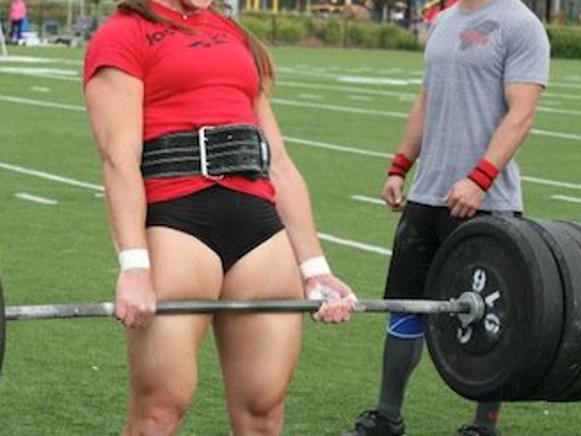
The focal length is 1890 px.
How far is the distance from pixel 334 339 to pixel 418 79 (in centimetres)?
3010

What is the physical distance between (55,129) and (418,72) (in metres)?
21.9

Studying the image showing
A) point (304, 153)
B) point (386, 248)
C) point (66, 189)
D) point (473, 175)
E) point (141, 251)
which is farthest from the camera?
point (304, 153)

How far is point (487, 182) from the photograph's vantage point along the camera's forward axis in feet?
22.6

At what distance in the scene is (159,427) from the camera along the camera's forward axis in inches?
193

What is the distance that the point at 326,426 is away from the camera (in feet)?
24.7

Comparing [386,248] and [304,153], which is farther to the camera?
[304,153]

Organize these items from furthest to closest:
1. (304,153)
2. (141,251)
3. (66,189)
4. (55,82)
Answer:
(55,82) → (304,153) → (66,189) → (141,251)

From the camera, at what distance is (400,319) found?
24.0ft

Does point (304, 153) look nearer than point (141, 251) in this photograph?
No

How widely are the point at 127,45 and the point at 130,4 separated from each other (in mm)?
159

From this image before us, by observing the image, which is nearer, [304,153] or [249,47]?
[249,47]

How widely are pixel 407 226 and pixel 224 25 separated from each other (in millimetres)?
2215

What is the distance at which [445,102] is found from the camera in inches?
281

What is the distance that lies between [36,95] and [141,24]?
932 inches

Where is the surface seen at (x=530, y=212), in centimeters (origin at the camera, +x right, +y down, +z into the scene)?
(190, -4, 1511)

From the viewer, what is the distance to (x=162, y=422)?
16.1 ft

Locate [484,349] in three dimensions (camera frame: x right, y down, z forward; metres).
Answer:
(0.57, 0.39, 5.60)

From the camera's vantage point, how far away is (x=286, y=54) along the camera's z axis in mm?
52394

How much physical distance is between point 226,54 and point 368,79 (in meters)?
32.7

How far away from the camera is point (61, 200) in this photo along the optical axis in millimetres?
14710

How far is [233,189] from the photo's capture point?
494cm

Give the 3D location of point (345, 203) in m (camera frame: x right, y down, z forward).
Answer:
(0.44, -0.11, 15.20)
